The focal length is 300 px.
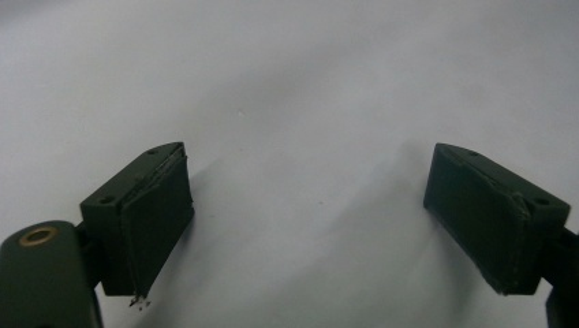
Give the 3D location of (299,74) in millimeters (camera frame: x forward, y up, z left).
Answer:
(126, 38, -4)

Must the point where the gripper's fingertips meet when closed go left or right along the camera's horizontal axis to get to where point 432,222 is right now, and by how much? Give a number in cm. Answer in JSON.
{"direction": "right", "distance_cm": 3.8}

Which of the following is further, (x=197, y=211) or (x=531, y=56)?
(x=531, y=56)

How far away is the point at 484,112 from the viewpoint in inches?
4.68

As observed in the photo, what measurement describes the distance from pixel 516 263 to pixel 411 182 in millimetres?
46

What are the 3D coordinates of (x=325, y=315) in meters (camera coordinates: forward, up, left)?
(0.088, -0.045, -0.011)

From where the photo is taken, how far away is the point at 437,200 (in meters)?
0.088

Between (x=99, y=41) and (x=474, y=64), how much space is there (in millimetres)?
168

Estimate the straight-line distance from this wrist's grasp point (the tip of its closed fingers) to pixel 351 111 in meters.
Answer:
0.028

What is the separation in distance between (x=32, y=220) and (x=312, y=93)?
0.109 meters

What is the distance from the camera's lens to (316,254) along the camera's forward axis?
0.312 ft

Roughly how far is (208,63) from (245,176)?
0.184 feet

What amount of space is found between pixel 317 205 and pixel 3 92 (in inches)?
5.30

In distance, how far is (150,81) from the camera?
12.3 cm

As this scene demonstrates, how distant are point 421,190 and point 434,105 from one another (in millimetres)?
38

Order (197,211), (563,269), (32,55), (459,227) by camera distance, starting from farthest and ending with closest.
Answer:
(32,55) > (197,211) > (459,227) > (563,269)

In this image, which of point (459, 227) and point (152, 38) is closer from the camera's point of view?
point (459, 227)

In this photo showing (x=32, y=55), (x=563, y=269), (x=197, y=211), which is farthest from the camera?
(x=32, y=55)

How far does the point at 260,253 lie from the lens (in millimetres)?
95

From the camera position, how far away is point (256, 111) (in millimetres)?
118

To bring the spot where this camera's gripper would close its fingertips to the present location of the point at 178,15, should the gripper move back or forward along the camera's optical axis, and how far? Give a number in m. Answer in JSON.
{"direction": "forward", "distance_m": 0.028}

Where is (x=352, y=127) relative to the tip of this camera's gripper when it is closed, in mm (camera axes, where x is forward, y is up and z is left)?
(4, 16, -15)

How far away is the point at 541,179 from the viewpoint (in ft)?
0.351

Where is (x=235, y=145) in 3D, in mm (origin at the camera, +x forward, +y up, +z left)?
(112, 7, 20)

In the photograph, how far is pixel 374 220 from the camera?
0.100 m

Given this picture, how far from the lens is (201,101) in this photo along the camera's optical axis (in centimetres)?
12.0

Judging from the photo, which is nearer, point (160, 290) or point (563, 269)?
point (563, 269)
